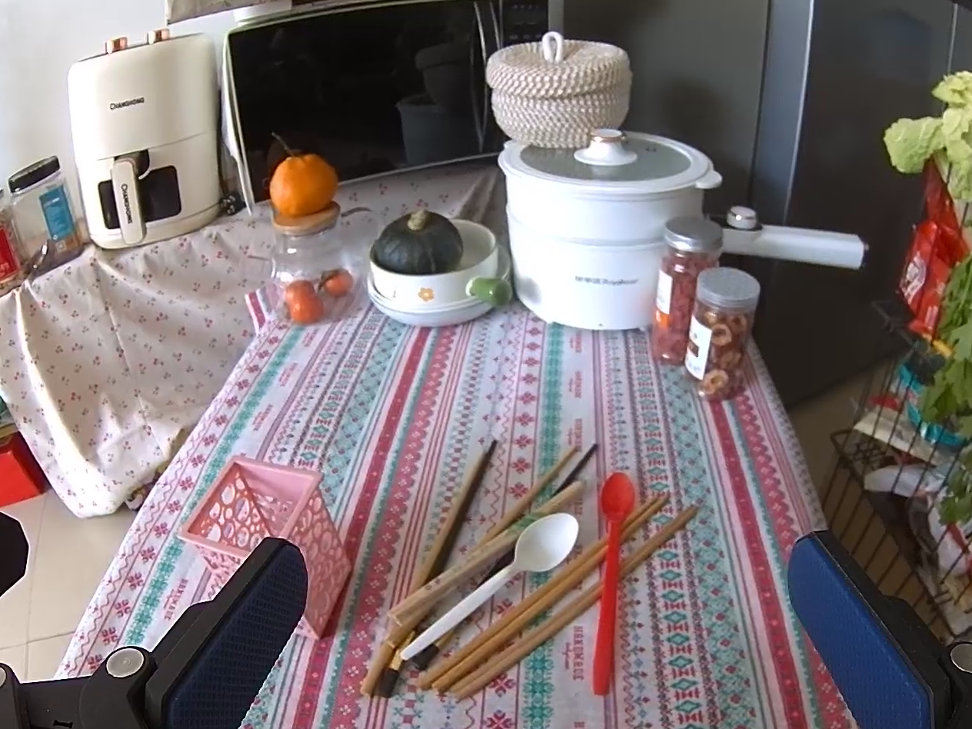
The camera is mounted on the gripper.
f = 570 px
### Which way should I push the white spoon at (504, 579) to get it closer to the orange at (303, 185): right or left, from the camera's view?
left

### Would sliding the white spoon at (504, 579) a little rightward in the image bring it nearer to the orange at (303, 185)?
no

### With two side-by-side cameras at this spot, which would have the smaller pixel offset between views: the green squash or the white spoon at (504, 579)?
the green squash

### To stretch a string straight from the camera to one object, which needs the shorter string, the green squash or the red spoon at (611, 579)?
the red spoon

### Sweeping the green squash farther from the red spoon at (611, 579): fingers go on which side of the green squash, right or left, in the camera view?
right

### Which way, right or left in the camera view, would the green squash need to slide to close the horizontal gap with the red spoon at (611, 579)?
right

